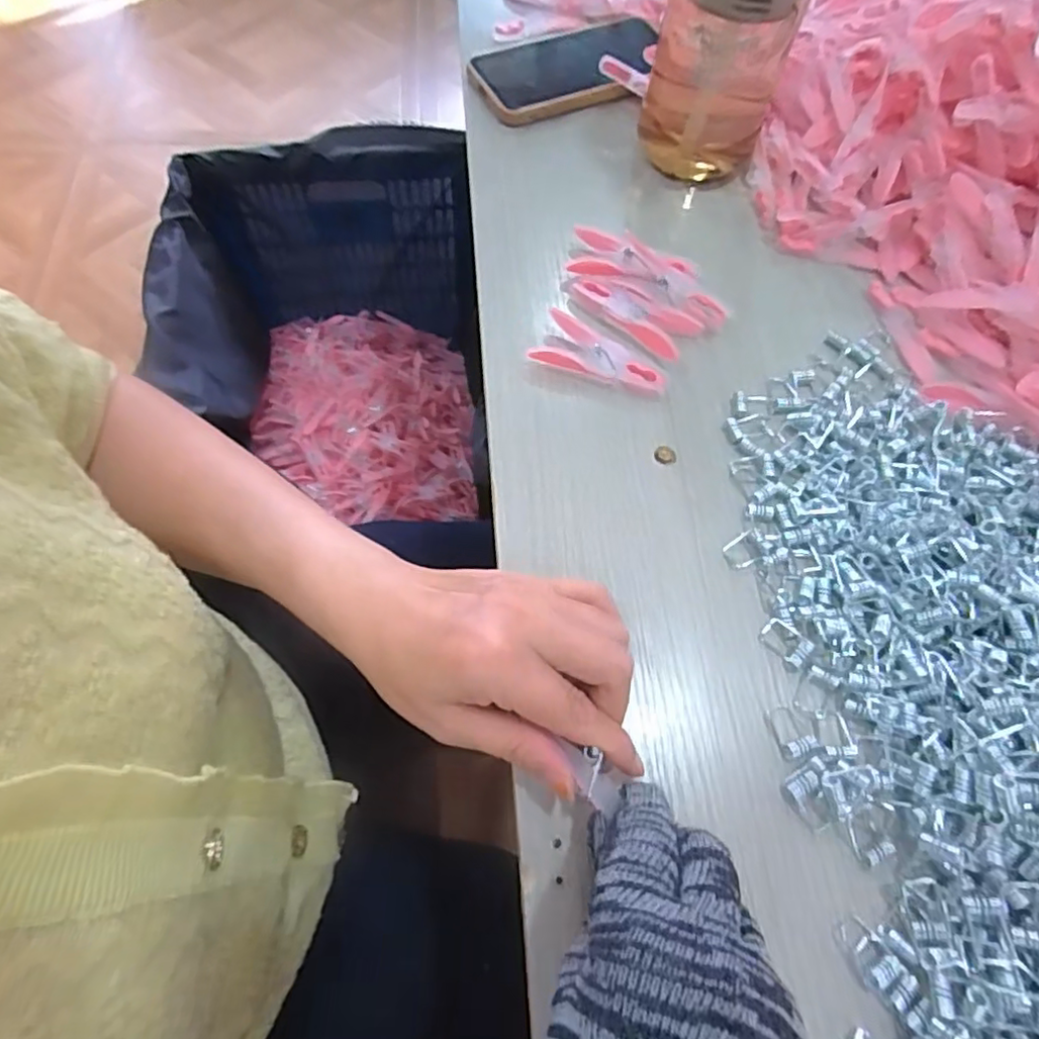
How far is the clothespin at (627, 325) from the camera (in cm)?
37.9
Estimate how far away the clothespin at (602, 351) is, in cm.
36.4
